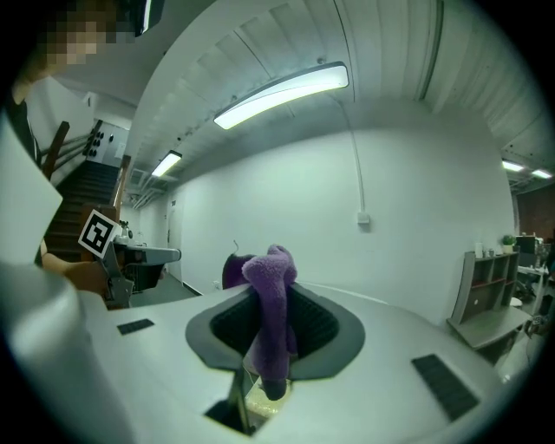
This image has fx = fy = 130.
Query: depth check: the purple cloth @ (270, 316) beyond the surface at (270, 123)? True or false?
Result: false
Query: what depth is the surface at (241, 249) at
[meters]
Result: Close to 1.53 meters.
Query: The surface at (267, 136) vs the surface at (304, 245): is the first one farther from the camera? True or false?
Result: true
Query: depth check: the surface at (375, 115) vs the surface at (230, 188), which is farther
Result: The surface at (230, 188) is the more distant one.
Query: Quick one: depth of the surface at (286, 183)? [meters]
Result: 1.28 meters from the camera.
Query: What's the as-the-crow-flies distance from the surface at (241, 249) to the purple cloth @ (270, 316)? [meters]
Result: Straight line: 1.54 meters.
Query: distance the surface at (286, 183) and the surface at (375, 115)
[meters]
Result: Roughly 1.12 meters in a straight line.
